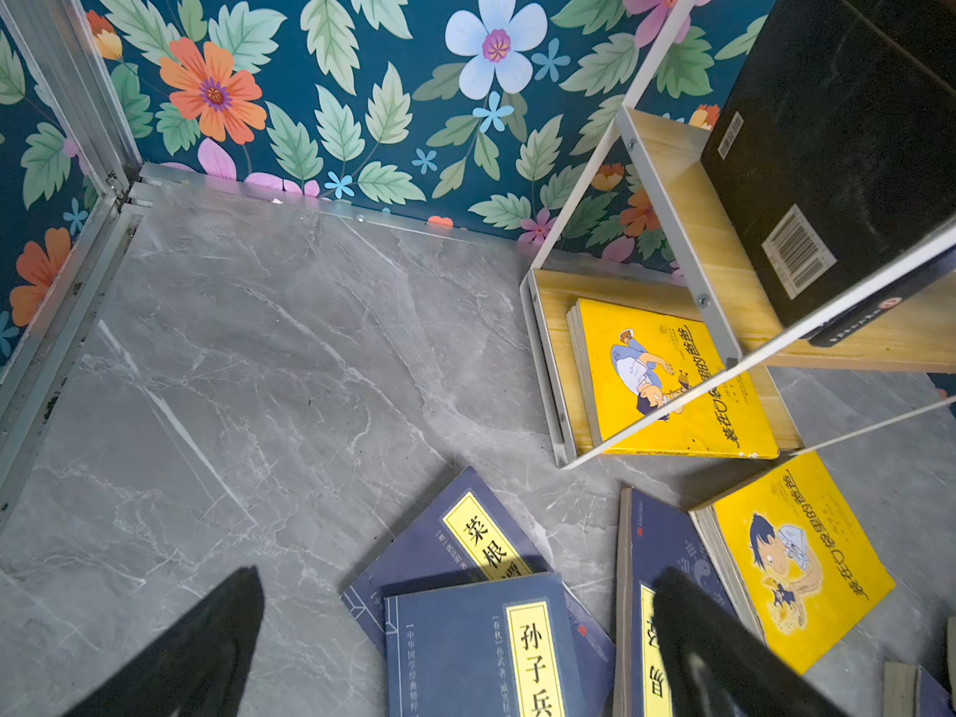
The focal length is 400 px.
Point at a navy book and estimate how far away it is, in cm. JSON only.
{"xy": [481, 646], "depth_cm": 27.6}
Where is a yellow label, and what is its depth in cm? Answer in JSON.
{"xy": [529, 623], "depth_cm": 28.6}
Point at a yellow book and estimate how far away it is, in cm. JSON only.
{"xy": [803, 576], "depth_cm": 38.3}
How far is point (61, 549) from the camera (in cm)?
25.6
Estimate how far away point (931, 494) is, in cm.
52.0
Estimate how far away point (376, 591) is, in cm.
28.6
